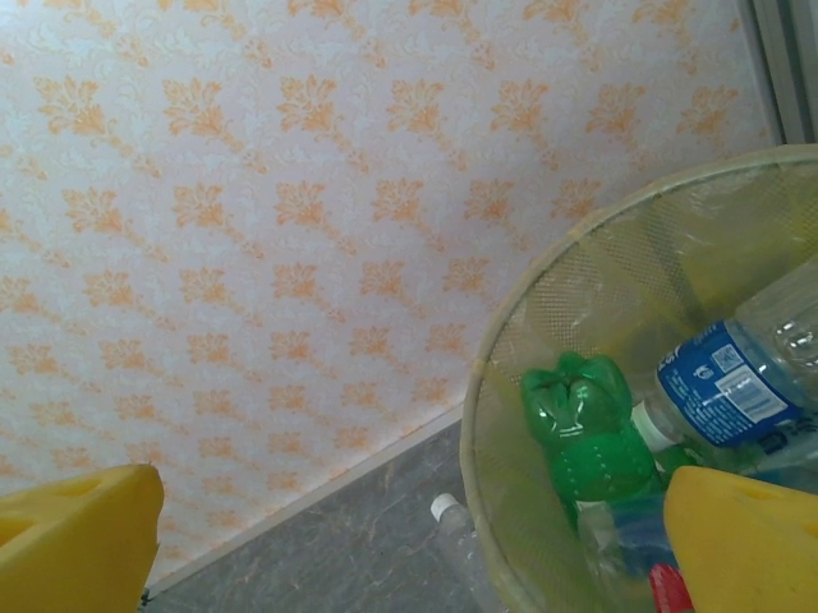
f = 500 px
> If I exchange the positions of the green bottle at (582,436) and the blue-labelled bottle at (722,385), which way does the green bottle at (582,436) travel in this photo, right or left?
right
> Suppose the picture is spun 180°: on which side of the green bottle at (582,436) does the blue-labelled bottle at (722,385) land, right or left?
left
